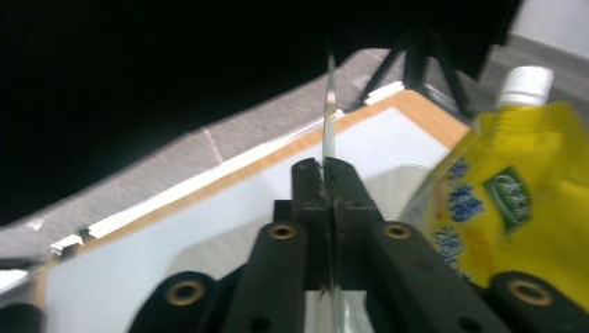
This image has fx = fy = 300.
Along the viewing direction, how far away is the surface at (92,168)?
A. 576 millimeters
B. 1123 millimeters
B. 1123 millimeters
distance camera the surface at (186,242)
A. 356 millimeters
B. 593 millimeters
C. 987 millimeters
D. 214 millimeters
A. 356 millimeters
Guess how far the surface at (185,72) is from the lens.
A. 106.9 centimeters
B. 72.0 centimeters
A. 106.9 centimeters
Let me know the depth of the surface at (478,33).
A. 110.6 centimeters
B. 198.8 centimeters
A. 110.6 centimeters
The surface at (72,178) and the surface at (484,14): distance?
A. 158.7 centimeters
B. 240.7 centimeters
A. 158.7 centimeters
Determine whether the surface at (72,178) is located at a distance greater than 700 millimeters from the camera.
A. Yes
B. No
A. Yes
